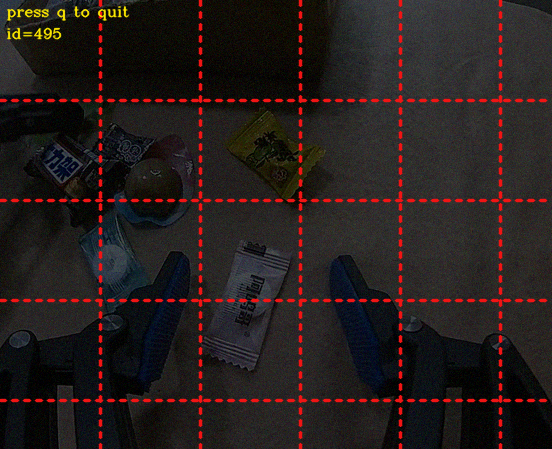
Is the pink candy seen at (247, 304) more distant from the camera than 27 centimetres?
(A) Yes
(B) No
(B)
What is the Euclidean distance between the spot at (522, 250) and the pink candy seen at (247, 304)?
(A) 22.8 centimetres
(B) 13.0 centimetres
(B)
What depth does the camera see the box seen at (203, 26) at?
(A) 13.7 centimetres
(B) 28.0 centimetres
(A)
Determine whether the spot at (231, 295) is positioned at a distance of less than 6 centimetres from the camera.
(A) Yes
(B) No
(B)
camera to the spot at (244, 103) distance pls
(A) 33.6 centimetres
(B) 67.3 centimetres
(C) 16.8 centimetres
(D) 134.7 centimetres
(C)
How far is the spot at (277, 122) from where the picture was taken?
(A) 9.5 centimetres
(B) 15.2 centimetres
(B)
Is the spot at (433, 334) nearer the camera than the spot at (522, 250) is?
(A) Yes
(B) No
(A)
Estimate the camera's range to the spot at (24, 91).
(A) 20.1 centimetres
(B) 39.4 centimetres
(A)
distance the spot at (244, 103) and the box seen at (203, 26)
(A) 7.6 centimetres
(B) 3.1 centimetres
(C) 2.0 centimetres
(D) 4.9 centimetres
(D)
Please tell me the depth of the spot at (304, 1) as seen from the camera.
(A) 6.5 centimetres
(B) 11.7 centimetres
(B)
